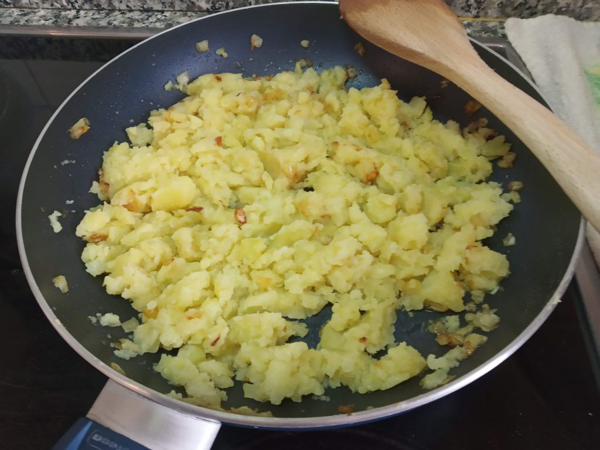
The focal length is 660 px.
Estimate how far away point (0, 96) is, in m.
0.396
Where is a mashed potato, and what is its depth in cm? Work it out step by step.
Position in the image: (290, 230)
Edges: (82, 257), (508, 203)
Apparent span = √((508 - 82)² + (257 - 203)²) = 429 px
Real span ≈ 21.0 cm
Distance = focal length × real span / apparent span = 660 × 21.0 / 429 = 32.3 cm
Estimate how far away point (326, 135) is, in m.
0.360
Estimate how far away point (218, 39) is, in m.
0.386
